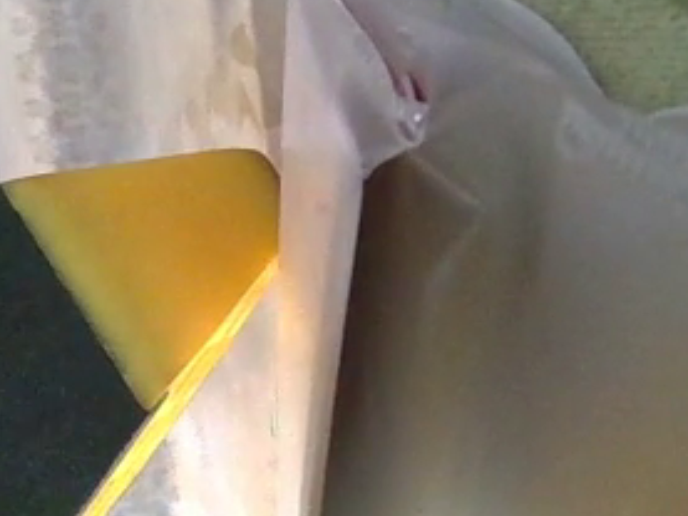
[request] How far into the scene is the thin pale sheet at pixel 314,259, counting from the camera?
(A) 139 millimetres
(B) 274 millimetres
[reply] A
[request] Say the depth of the spot at pixel 31,489.
(A) 123 millimetres
(B) 56 millimetres
[reply] A
[request] Depth of the spot at pixel 366,140 minus depth of the spot at pixel 671,63?
(A) 28 millimetres
(B) 43 millimetres
[reply] B
[request] distance from camera to the spot at pixel 281,251?
(A) 81 millimetres
(B) 147 millimetres
[reply] B
[request] Depth reading at the spot at pixel 609,3?
(A) 157 millimetres
(B) 83 millimetres
[reply] B
[request] how far away is the spot at pixel 470,43 from the camera in this shot
(A) 102 millimetres
(B) 38 millimetres
(C) 167 millimetres
(D) 63 millimetres
[reply] A
[request] Depth reading at the spot at pixel 122,291?
(A) 311 millimetres
(B) 124 millimetres
(C) 78 millimetres
(D) 196 millimetres
[reply] B
